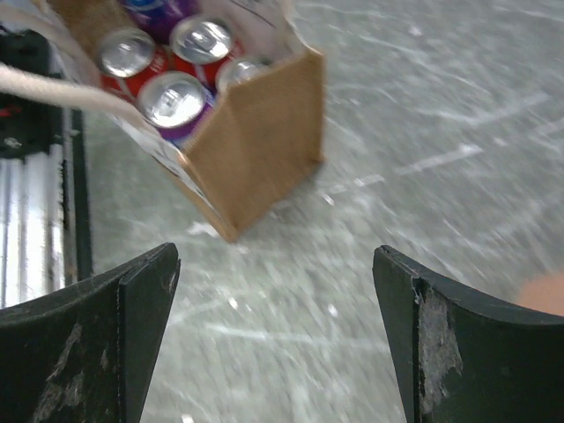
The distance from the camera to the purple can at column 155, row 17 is 30.4 cm.
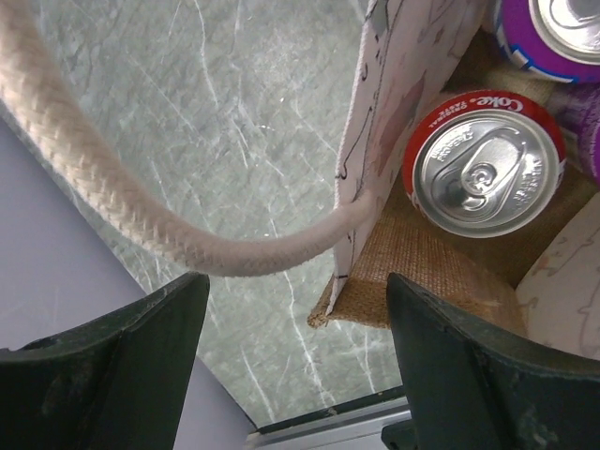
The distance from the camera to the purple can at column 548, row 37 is 12.5 cm.
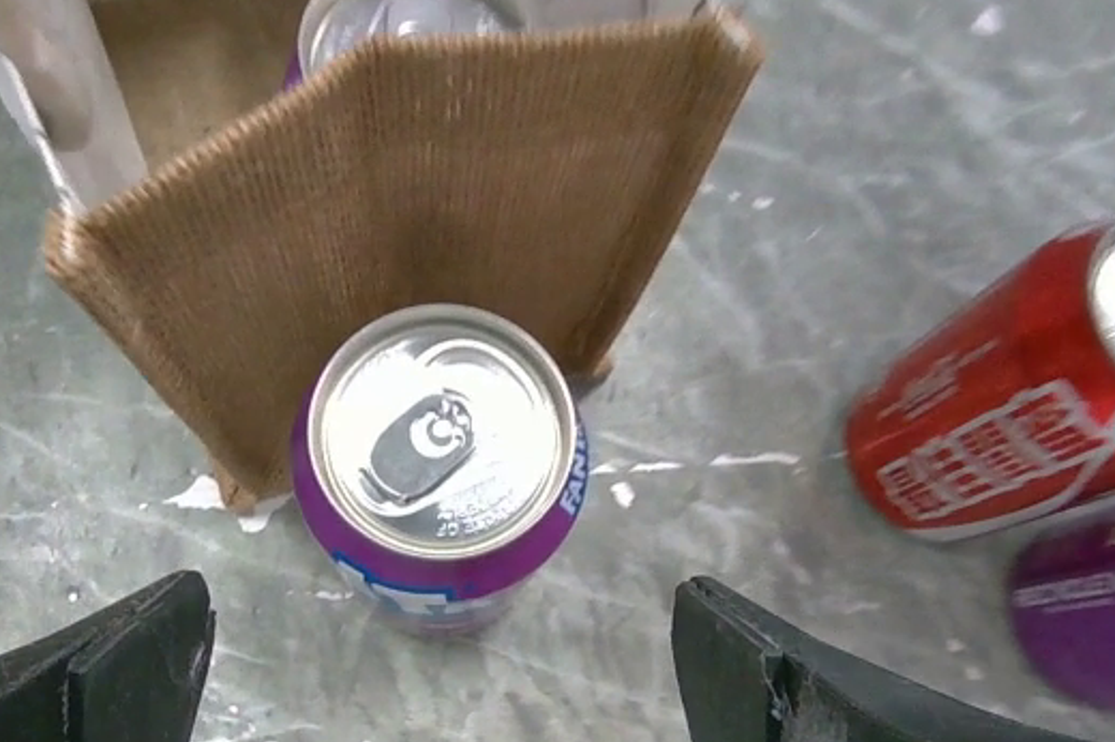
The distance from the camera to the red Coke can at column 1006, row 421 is 21.0 cm.
